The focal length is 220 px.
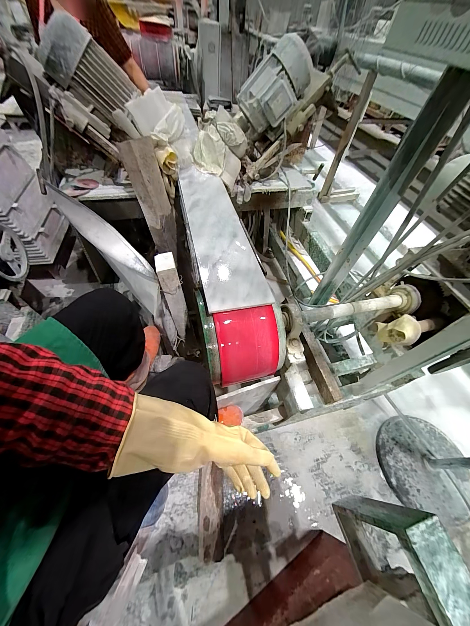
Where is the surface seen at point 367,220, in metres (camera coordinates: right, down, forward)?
(0.387, -0.270, 0.643)

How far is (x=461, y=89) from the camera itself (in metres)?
0.407

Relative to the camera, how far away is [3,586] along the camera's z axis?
0.199m

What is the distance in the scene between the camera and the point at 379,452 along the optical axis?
991 mm

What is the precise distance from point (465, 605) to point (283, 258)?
1.425m

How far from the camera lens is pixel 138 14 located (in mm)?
1323

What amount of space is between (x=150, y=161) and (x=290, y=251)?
1.187 meters

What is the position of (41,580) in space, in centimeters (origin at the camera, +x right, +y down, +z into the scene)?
(-19.4, 26.9, 22.1)

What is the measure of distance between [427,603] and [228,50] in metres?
2.864

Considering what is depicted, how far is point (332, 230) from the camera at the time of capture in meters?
1.931

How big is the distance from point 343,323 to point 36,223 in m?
1.579

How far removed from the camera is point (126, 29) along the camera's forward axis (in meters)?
1.424

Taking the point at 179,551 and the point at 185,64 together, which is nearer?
the point at 179,551

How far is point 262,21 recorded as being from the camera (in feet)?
5.556

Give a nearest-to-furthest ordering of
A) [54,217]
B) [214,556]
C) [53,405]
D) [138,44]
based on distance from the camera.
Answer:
[53,405], [214,556], [54,217], [138,44]

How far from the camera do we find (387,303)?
70.0 centimetres

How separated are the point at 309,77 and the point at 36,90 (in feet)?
2.549

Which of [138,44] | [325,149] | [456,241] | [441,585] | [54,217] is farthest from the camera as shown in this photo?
[325,149]

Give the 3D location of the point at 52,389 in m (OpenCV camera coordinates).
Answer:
(-0.196, 0.082, 0.237)

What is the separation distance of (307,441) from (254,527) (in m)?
0.388

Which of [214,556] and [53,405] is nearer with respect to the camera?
[53,405]

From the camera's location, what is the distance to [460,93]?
16.19 inches
